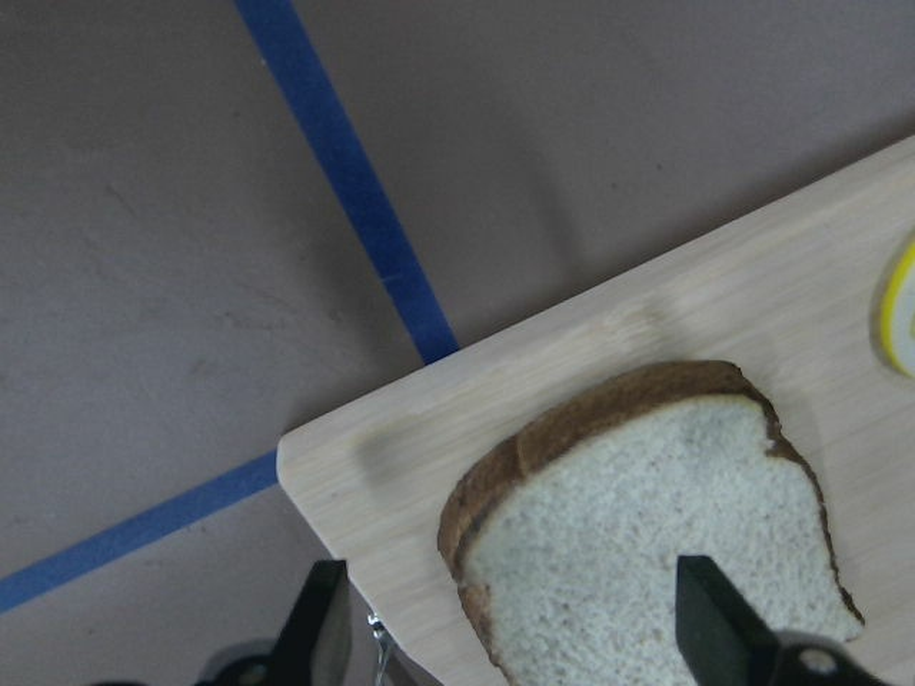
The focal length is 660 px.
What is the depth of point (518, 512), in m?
0.165
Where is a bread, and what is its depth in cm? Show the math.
Location: (668, 463)
Edges: (460, 596), (815, 480)
Apparent span = sqrt((815 - 460)^2 + (596 - 480)^2) = 373 px
True span ≈ 9.8 cm
Depth = focal length * true span / apparent span = 660 * 9.8 / 373 = 17.3 cm
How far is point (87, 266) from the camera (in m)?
0.145
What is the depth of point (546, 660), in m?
0.192
